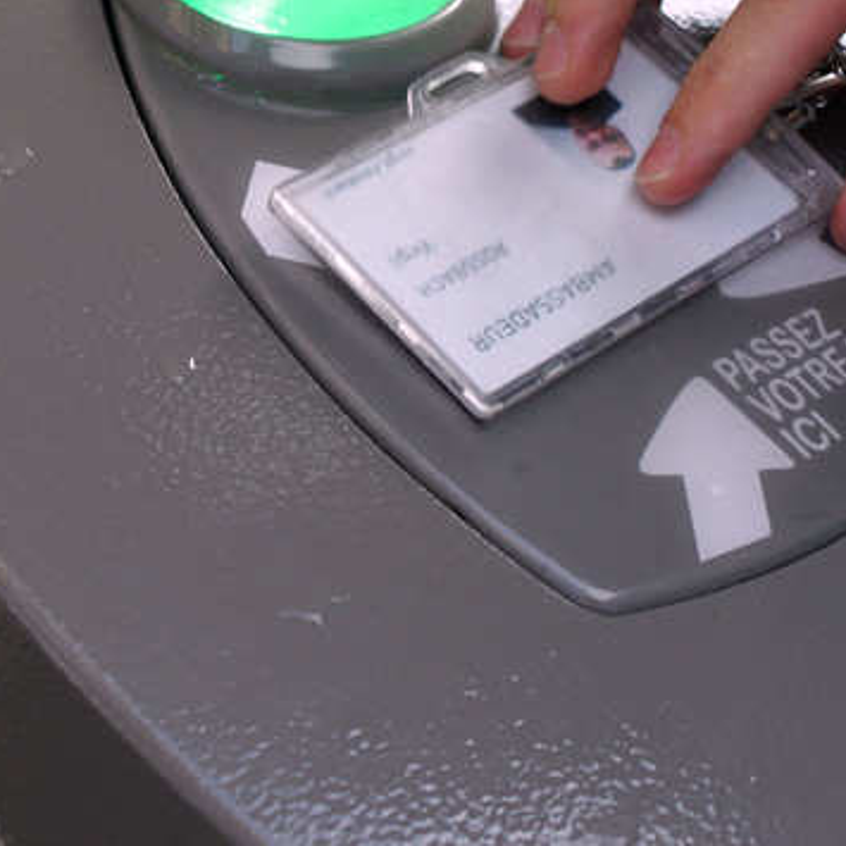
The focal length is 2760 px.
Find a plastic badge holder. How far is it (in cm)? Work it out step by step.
Location: (539, 220)
Edge pixels: (301, 239), (830, 172)
Apparent size = √((830 − 301)² + (239 − 172)²) = 533 px
True size ≈ 10.6 cm
Depth = focal length × true size / apparent size = 2760 × 10.6 / 533 = 54.9 cm
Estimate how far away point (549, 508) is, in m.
0.506
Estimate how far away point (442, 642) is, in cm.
48.4
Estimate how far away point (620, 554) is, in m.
0.501
